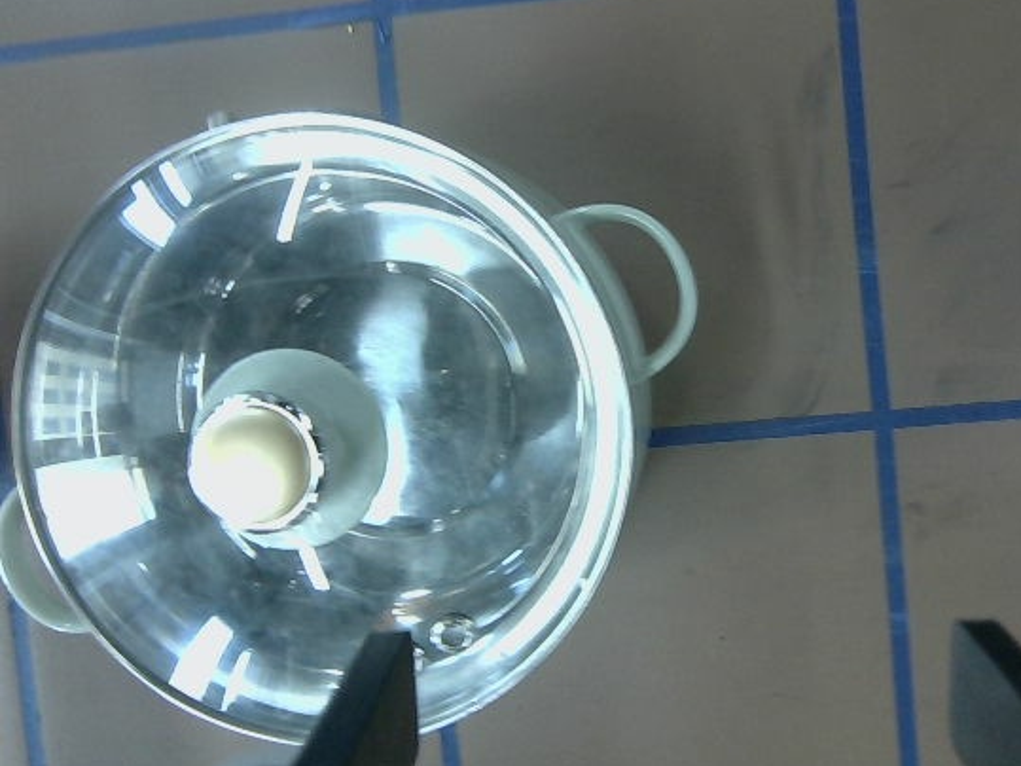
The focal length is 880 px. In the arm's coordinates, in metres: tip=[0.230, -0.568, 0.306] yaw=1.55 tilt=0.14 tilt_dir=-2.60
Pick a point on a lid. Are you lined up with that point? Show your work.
Lid: pixel (322, 404)
Where the gripper would land: (678, 443)
Gap right in the image: about -0.118 m
Gap up in the image: about 0.036 m
Image right, in the arm's axes = (cos(yaw), sin(yaw)) = (cos(1.55), sin(1.55)) = (0.021, 1.000)
Image up, in the arm's axes = (-sin(yaw), cos(yaw)) = (-1.000, 0.021)
Move = gap right * image right + gap up * image up = -0.118 * (0.021, 1.000) + 0.036 * (-1.000, 0.021) = (-0.038, -0.117) m
Goal = tip + move = (0.230, -0.568) + (-0.038, -0.117) = (0.192, -0.685) m
Length of the move = sqrt((-0.038)^2 + (-0.117)^2) = 0.123 m
Lined up (within 0.02 m)? 0.123 >= 0.02, so no
